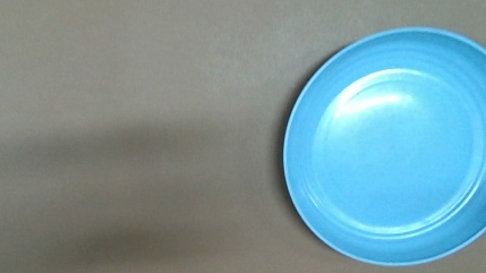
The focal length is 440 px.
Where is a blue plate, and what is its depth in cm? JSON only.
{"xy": [408, 141], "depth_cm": 37.5}
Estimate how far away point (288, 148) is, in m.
0.365
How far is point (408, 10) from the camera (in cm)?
36.1
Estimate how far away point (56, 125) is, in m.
0.397
